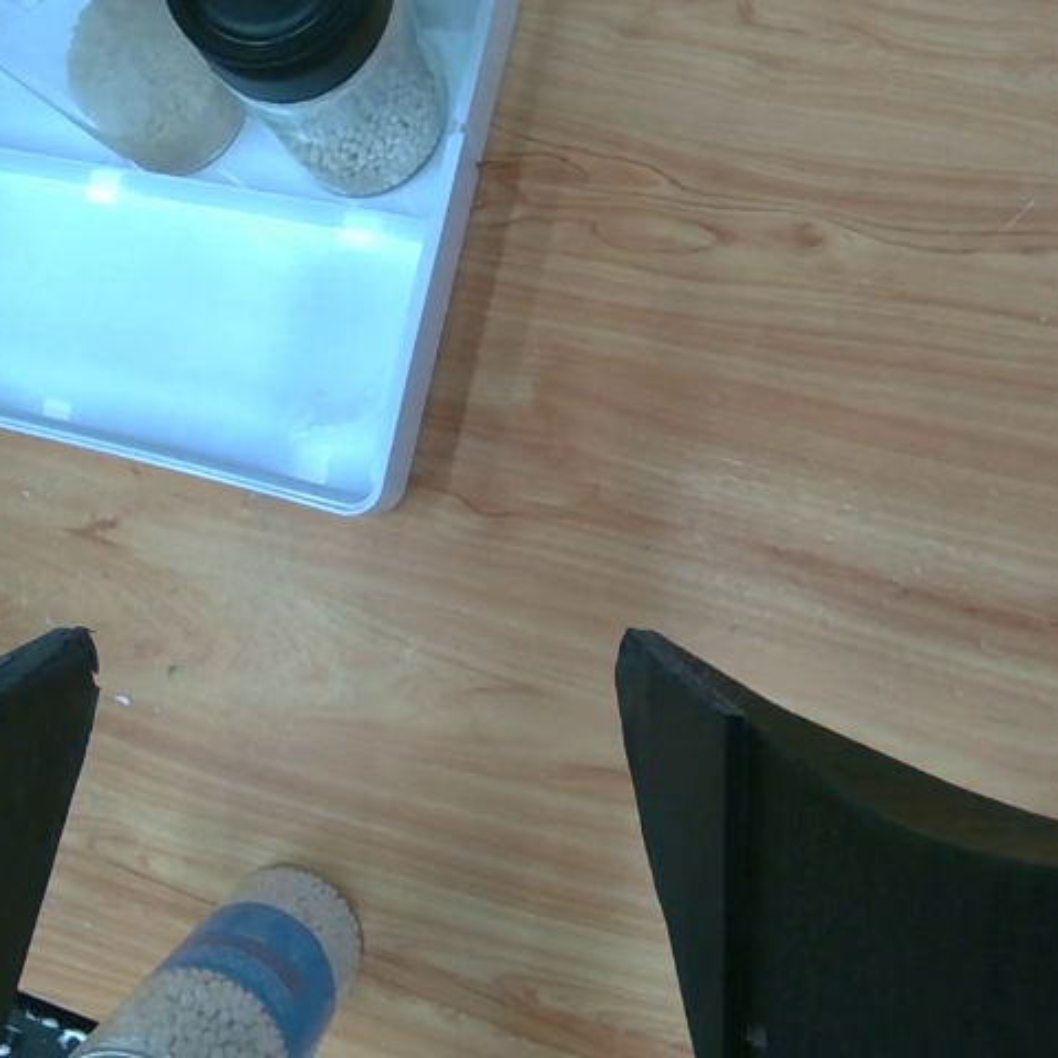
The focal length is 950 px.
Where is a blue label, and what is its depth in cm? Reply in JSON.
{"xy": [252, 942], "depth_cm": 31.1}
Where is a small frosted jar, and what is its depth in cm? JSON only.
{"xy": [318, 60], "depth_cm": 25.8}
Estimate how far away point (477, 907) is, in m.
0.36
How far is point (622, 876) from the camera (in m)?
0.35
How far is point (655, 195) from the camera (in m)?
0.34
